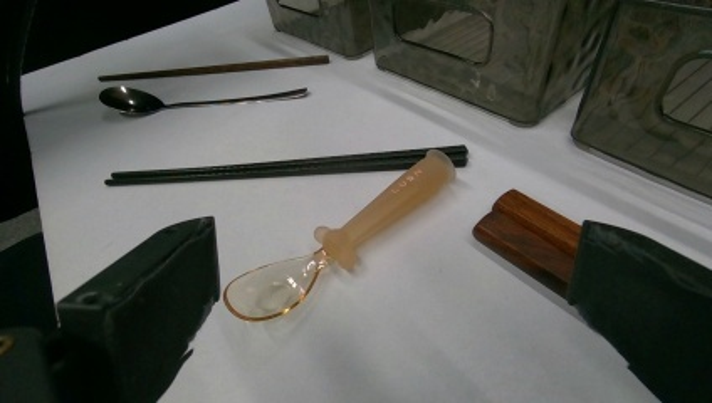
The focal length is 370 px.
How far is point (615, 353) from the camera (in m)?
0.128
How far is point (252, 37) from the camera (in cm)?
40.7
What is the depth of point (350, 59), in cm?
32.7
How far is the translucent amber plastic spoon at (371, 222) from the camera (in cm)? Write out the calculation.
Actual size: about 12.8 cm
Edges: (233, 313), (454, 168)
Apparent size = sqrt((454 - 233)^2 + (313 - 168)^2) = 264 px
Depth = focal length * actual size / apparent size = 370 * 12.8 / 264 = 17.9 cm
